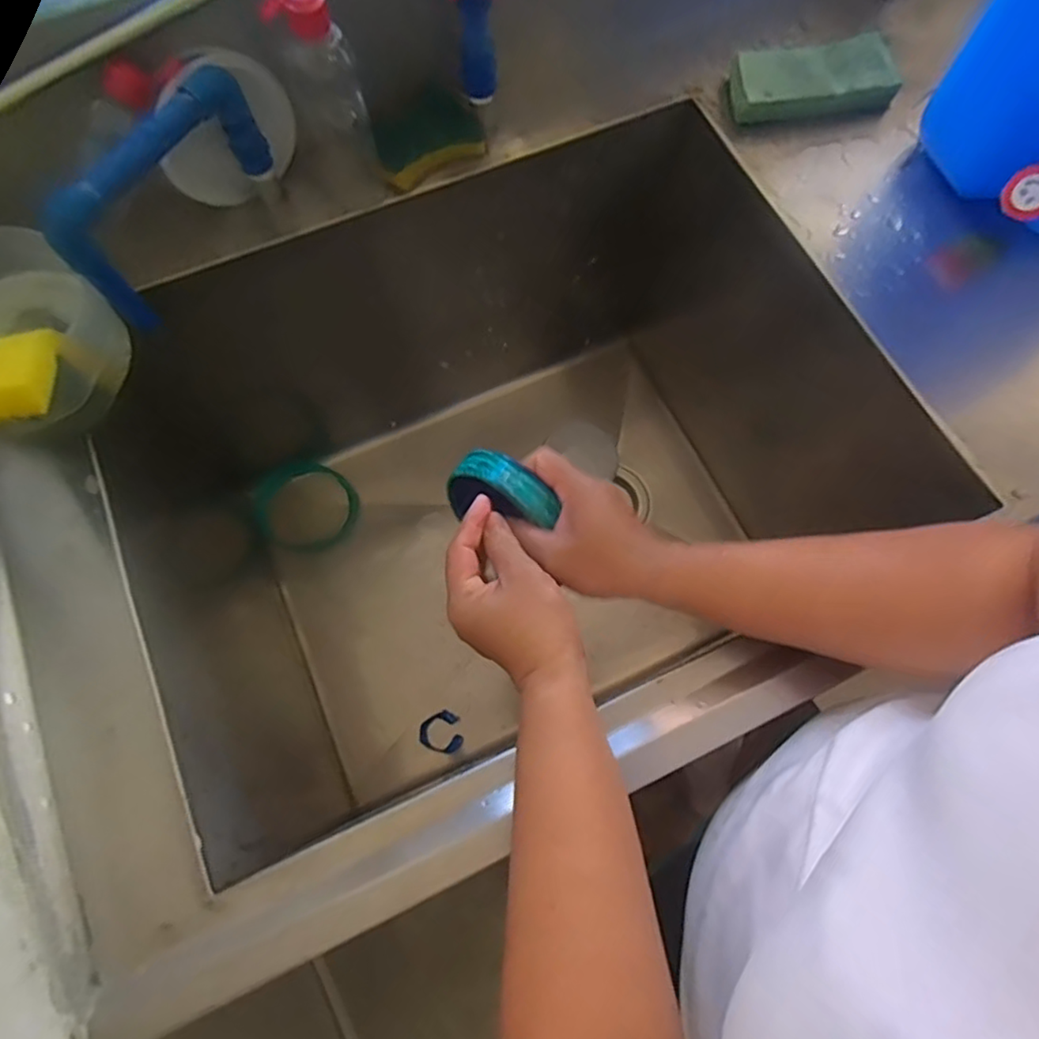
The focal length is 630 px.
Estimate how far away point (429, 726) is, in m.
0.76
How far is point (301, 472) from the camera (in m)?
0.86
